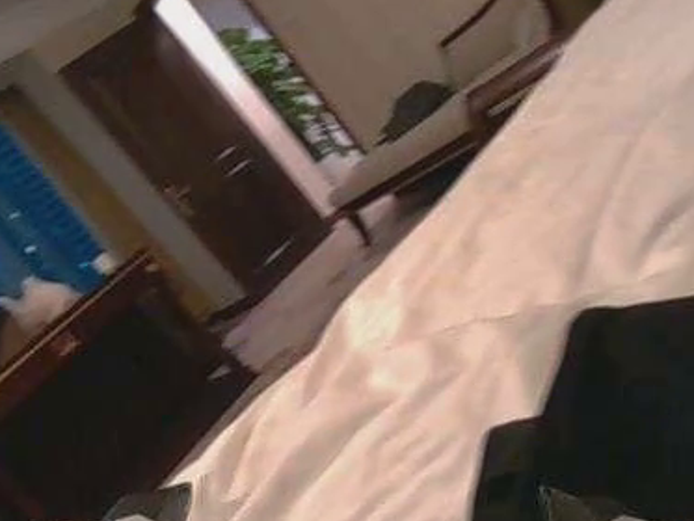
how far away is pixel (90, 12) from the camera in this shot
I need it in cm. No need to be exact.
461 centimetres
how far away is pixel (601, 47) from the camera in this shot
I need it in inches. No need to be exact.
39 inches
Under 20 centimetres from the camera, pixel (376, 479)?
no
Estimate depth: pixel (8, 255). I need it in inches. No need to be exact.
176 inches
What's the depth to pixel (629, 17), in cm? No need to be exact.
102 centimetres
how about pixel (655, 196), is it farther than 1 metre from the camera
no
